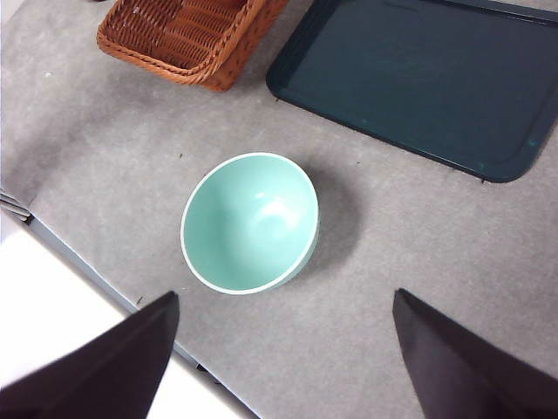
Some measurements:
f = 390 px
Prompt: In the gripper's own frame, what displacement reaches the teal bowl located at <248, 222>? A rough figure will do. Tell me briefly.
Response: Move 0.03 meters left, 0.07 meters down and 0.23 meters forward.

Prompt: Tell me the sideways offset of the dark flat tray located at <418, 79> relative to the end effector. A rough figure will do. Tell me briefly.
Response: Just about 0.12 meters right.

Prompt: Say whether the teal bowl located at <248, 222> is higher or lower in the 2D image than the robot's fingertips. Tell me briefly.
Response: The teal bowl located at <248, 222> is higher in the 2D image.

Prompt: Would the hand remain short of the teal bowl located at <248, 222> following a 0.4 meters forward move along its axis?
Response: Nope

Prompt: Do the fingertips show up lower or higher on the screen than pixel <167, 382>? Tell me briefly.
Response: The fingertips are higher in the photo.

